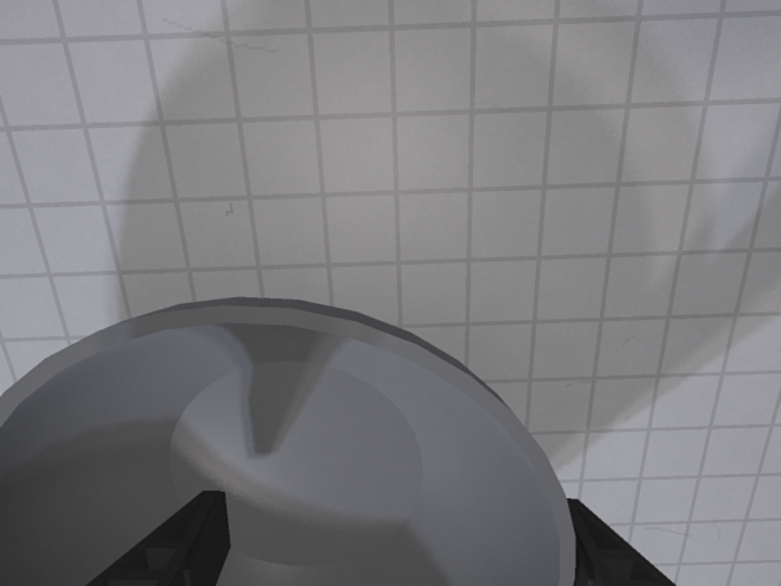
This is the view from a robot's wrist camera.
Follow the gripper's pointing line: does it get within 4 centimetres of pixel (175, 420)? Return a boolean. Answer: false
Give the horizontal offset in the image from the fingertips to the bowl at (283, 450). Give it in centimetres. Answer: left by 2.7 centimetres
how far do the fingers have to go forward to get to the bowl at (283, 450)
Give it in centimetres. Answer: 1.2 centimetres
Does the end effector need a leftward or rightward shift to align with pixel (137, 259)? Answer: left
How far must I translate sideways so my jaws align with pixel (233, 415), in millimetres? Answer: left by 39 millimetres
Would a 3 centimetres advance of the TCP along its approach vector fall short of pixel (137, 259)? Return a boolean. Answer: false
